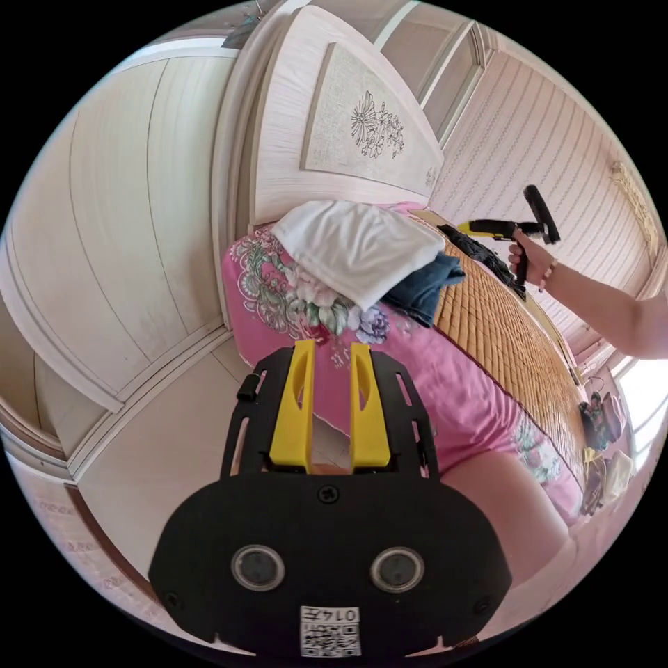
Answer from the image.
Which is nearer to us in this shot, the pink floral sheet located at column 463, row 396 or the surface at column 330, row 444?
pink floral sheet located at column 463, row 396
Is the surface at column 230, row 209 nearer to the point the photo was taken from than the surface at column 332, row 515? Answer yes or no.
No.
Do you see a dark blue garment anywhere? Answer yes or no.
Yes.
